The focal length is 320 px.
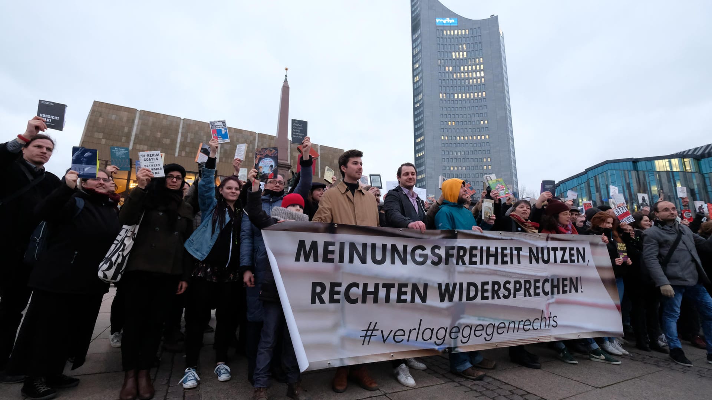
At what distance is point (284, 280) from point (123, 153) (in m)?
2.45

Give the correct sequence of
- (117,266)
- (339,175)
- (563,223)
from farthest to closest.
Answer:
(339,175) > (563,223) > (117,266)

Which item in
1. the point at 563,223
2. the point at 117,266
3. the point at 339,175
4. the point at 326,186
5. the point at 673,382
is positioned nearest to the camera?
the point at 117,266

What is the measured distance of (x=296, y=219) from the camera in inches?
122

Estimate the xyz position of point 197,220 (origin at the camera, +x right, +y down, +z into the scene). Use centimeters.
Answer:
(-235, 31, 479)

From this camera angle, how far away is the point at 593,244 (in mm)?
4305

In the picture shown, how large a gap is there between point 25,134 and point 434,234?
382 cm

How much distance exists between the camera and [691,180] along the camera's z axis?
208 feet

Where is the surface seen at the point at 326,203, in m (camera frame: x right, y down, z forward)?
(-0.30, 0.04, 3.32)

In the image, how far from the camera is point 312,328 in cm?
271

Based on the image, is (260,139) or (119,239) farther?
(260,139)

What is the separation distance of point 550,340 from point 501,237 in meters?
1.29

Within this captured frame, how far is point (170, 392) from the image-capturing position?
2760 millimetres

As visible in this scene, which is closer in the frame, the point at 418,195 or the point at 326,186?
the point at 418,195

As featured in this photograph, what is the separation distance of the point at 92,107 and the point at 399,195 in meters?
30.8

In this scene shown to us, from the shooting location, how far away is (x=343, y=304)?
285 centimetres

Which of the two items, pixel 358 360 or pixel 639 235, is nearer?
pixel 358 360

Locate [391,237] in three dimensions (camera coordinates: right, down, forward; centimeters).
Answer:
(34, 37, 312)

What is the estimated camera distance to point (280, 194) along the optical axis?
425 centimetres

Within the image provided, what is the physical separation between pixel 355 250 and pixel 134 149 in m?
28.9

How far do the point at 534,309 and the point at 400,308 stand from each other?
173 cm

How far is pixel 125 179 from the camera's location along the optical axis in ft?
84.6

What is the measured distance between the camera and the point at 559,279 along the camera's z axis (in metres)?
3.90
